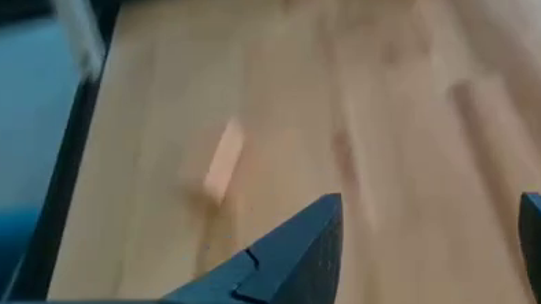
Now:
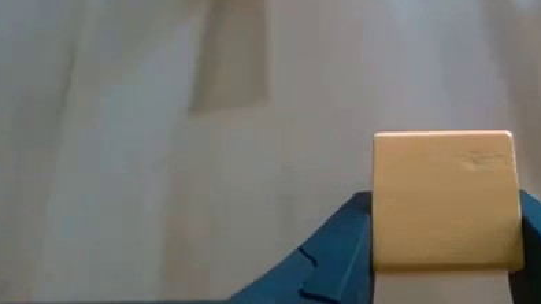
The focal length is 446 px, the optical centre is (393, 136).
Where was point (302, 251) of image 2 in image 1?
on the gripper
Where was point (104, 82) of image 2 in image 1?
[143, 283]
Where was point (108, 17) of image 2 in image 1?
[144, 239]
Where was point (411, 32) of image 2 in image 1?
hidden
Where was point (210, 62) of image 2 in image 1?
[204, 267]
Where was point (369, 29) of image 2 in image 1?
hidden
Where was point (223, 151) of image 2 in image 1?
out of view
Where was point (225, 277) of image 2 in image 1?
out of view
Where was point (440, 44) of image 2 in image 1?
hidden
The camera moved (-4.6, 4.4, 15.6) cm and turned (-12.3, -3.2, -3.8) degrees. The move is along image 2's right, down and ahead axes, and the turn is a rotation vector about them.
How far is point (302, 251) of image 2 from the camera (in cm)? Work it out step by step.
Same point in image 1: it moves with the camera, so can't triangulate
Depth by eye ≈ 7.5 cm
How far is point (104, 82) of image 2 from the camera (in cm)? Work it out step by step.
Same point in image 1: (143, 283)
Lens distortion: small
With the camera's turn undone = (143, 283) rotated by (12.3, 3.2, 3.8) degrees = (179, 165)
Parallax in y = 165 - 82 = 83 px
Pixels from centre = 165 - 136 = 29 px
Depth = (focal length × move down - pixels from centre × move ahead) / parallax = (446 × 4.4 - 29 × 15.6) / 83 = (1962.4 - 452.4) / 83 = 1510 / 83 = 18.2 cm
